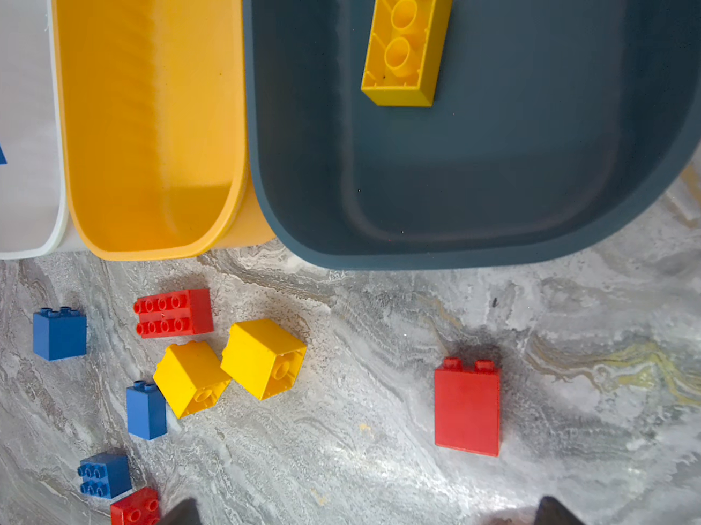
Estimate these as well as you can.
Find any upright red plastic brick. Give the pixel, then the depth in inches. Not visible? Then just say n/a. (466, 411), 7.1 inches
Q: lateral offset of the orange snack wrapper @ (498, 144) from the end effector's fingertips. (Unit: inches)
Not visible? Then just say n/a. n/a
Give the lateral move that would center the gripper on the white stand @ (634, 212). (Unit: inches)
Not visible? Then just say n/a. n/a
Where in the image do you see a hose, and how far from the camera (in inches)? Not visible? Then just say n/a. n/a
